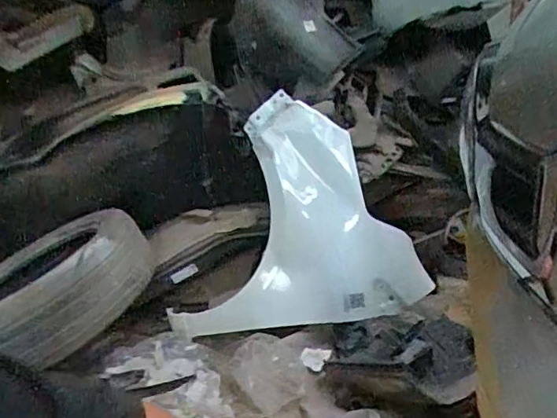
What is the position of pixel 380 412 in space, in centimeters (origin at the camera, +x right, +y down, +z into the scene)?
(24.1, 48.3, 123.9)

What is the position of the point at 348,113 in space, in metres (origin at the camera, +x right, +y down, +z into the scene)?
(0.269, -0.366, 2.004)

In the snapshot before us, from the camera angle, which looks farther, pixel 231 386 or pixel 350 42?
pixel 350 42

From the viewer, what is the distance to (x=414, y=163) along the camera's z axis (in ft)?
6.754

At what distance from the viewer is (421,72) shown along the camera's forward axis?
2140mm

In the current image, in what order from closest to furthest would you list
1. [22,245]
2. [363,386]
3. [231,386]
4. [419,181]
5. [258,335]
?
[363,386] < [231,386] < [258,335] < [22,245] < [419,181]

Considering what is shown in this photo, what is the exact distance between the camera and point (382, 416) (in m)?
1.236

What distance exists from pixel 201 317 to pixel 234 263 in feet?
0.970

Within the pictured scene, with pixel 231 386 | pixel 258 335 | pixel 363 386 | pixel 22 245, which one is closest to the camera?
pixel 363 386

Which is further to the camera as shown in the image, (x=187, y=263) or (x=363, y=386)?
(x=187, y=263)

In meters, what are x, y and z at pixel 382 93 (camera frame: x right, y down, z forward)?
(0.439, -0.485, 2.204)

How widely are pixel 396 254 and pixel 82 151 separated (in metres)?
1.236

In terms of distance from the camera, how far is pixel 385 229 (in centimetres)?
165.2

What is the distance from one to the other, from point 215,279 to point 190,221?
24.8 centimetres

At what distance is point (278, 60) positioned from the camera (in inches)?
94.96

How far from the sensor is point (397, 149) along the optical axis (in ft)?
6.169

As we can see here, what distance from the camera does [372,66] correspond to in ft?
7.123

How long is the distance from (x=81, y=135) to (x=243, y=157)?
675 mm

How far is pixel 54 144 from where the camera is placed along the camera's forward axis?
198.8cm

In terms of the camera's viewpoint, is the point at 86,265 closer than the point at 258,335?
Yes

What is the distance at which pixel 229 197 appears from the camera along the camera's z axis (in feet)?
6.430

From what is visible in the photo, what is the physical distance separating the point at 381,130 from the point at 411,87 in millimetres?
440

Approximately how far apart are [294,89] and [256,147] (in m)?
1.029
